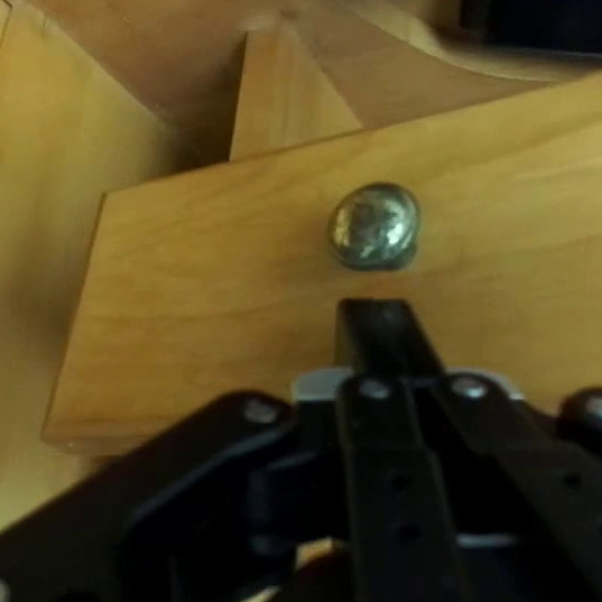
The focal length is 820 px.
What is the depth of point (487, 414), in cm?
12.0
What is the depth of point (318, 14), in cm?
37.5
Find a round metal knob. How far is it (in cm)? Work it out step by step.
Position in the image: (374, 225)
Edges: (329, 227), (419, 227)
Apparent size = 419 - 329 = 90 px
Actual size ~ 2.1 cm
Depth = focal length * actual size / apparent size = 820 * 2.1 / 90 = 19.1 cm
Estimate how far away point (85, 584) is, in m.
0.088
